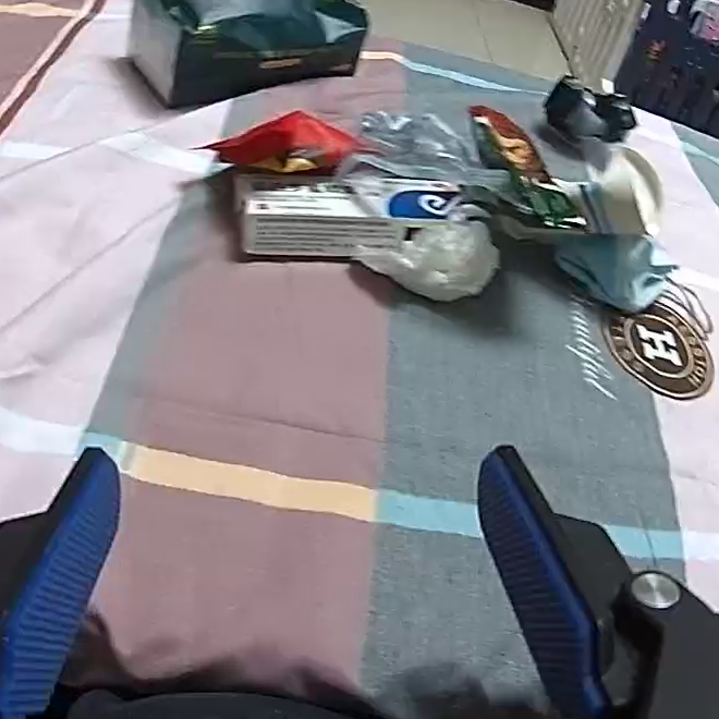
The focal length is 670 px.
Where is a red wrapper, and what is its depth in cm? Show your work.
Pixel: (285, 141)
Edge pixels: (214, 142), (358, 142)
Size in the image = 358 - 214 = 144 px
Real size ~ 8.1 cm
Depth = focal length * real size / size in the image = 670 * 8.1 / 144 = 37.7 cm
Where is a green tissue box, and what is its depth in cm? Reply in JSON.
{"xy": [247, 37], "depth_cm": 42.4}
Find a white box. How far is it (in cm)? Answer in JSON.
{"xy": [324, 222], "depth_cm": 34.7}
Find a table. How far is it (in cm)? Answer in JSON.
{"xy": [215, 375], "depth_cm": 29.3}
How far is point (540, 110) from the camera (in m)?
0.534
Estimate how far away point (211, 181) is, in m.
0.376
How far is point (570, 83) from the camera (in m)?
0.479
